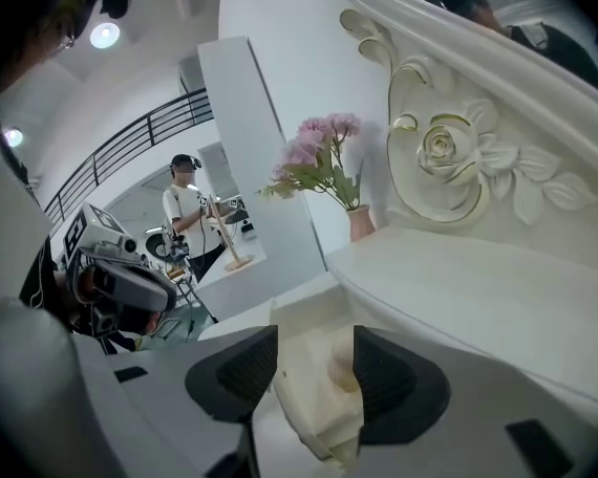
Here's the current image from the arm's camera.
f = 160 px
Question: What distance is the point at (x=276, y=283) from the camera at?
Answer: 0.718 m

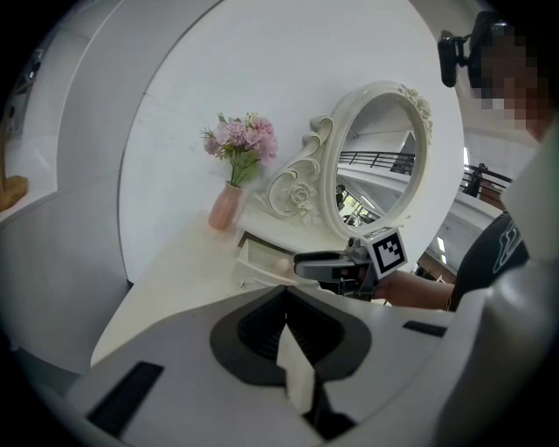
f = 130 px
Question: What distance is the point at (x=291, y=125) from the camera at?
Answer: 0.319 m

